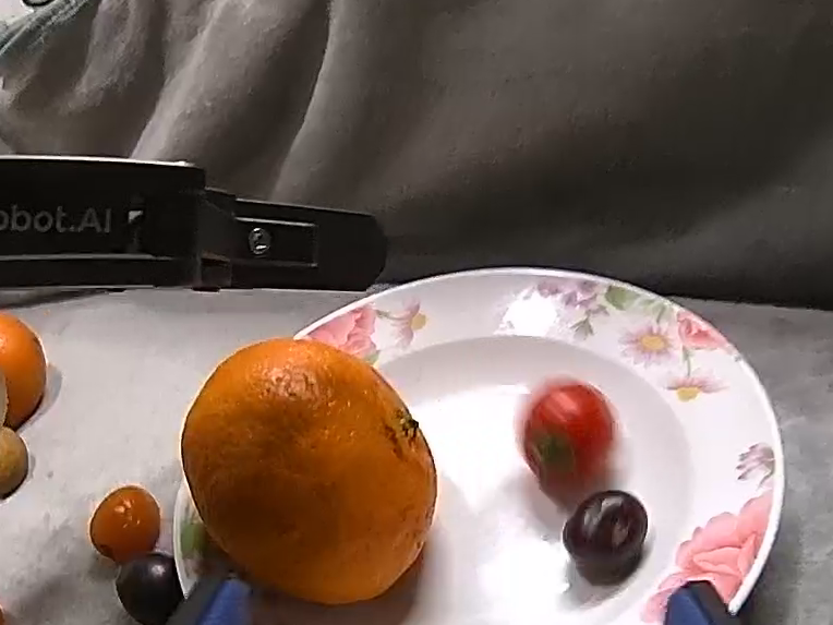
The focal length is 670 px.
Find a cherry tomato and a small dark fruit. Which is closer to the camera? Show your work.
Cherry tomato: at (568, 423), depth ≈ 19.1 cm
Small dark fruit: at (605, 531), depth ≈ 16.8 cm
Compare the depths: 16.8 < 19.1
Closer to the camera: small dark fruit
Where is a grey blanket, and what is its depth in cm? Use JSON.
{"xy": [750, 79], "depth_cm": 21.2}
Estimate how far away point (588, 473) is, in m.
0.20
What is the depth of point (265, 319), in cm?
31.9
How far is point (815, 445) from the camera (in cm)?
20.5
